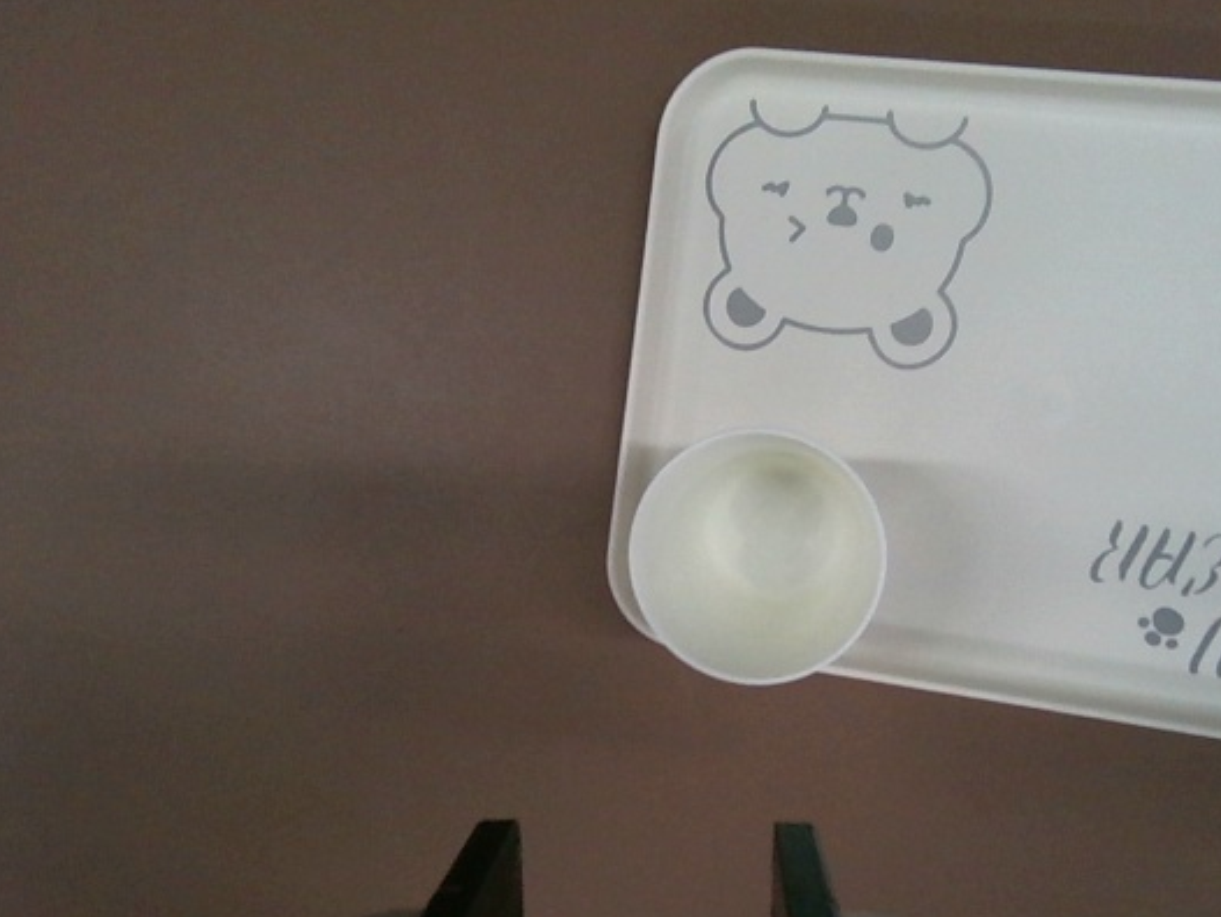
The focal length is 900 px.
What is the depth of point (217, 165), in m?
0.371
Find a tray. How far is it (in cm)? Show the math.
Pixel: (1106, 319)
Opposite edges: (1017, 702), (1061, 72)
Size in pixels = √((1061 − 1017)² + (702 − 72)²) = 632 px
Physical size ≈ 22.4 cm
Distance = focal length × physical size ÷ size in pixels = 900 × 22.4 ÷ 632 = 31.9 cm
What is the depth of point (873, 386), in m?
0.336
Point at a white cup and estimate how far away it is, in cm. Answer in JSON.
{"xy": [755, 532], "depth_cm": 34.9}
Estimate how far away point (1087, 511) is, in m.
0.329
